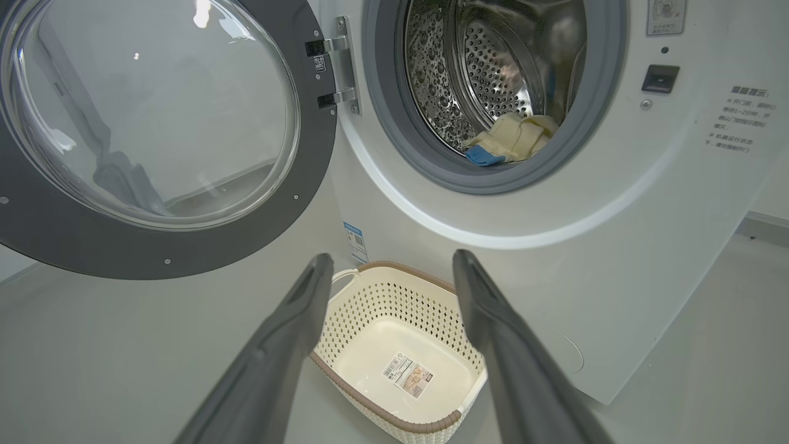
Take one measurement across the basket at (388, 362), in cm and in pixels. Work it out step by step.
Physical span ≈ 23.7 cm
Edges: (359, 409), (441, 281)
Span in pixels = √((441 - 359)² + (409 - 281)²) = 152 px
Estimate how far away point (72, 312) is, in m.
0.777
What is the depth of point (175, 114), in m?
0.378
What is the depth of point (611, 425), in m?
0.437
